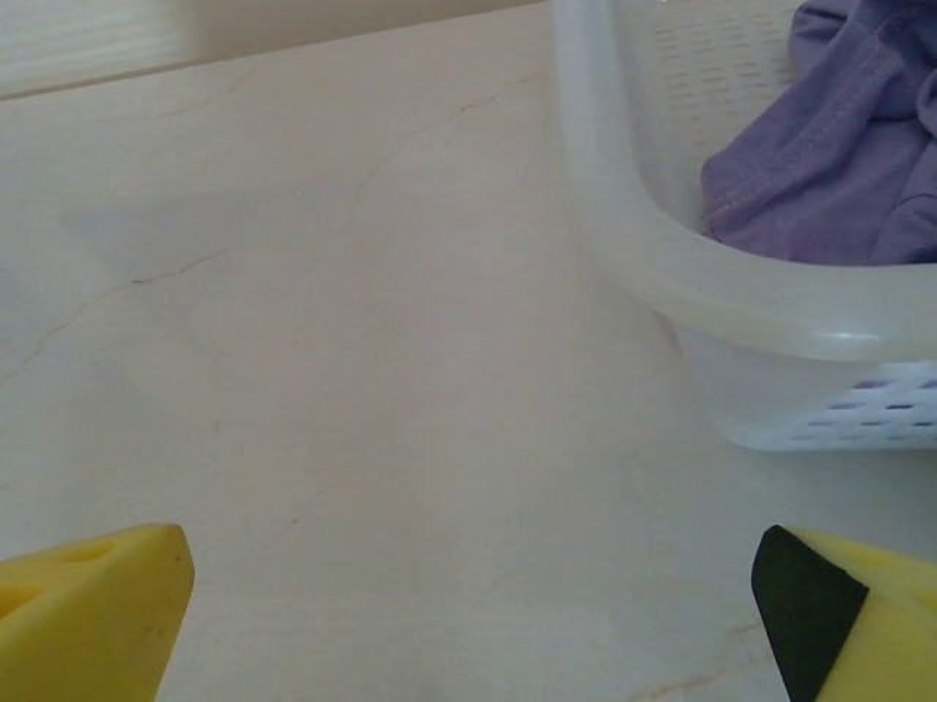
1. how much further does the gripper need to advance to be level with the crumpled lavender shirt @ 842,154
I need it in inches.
5.3 in.
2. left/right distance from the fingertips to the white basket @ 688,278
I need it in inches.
Right: 1.1 in.
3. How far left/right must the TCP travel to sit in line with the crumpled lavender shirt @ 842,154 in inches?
Right: 4.9 in.
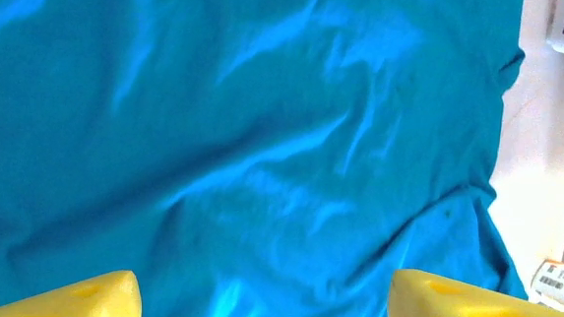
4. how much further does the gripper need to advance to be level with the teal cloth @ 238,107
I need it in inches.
5.4 in.
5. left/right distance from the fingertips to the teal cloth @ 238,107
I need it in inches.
Left: 0.5 in.
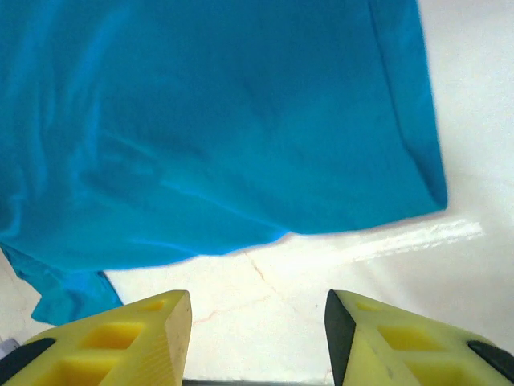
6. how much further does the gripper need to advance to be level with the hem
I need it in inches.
4.4 in.
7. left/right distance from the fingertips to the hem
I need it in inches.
Right: 3.7 in.
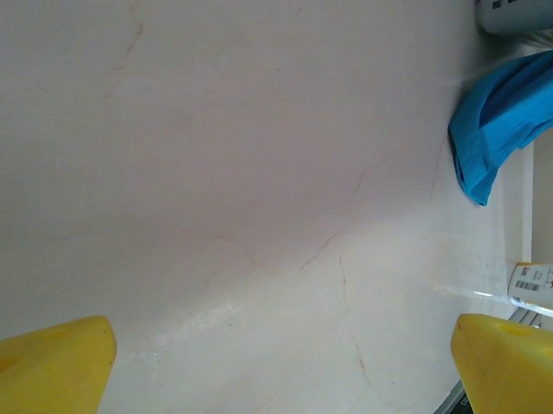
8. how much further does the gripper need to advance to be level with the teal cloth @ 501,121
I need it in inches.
9.8 in.
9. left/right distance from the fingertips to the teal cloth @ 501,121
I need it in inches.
Right: 8.1 in.
